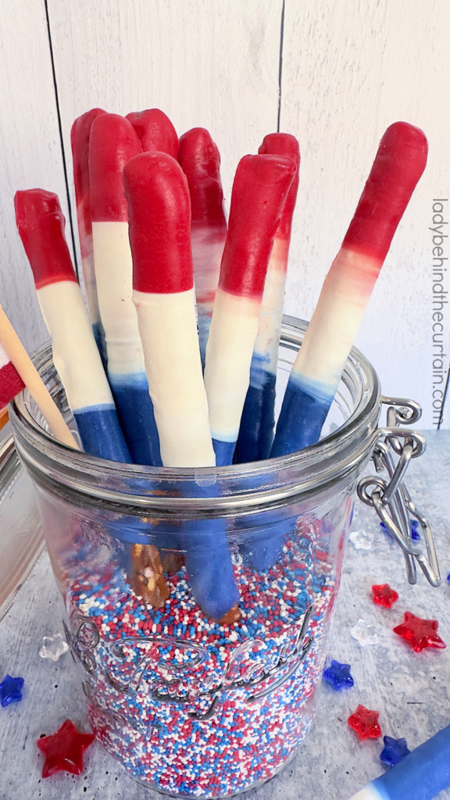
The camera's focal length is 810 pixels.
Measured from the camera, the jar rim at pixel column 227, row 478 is 23.3 cm away.
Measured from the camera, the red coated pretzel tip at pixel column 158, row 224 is 20.6 cm away.
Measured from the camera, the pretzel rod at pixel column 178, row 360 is 22.4 cm away.
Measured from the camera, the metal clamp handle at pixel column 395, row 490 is 29.0 cm away.
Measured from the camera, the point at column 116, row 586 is 26.6 cm away.
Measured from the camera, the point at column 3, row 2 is 35.3 cm away.
